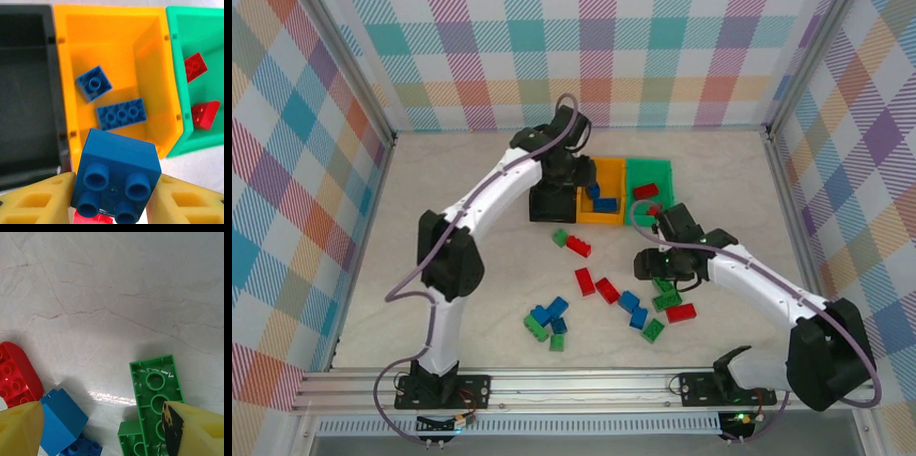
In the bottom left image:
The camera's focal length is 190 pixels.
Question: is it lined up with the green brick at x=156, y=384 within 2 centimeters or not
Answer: nope

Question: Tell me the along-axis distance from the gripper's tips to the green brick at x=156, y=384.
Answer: 4.2 centimeters

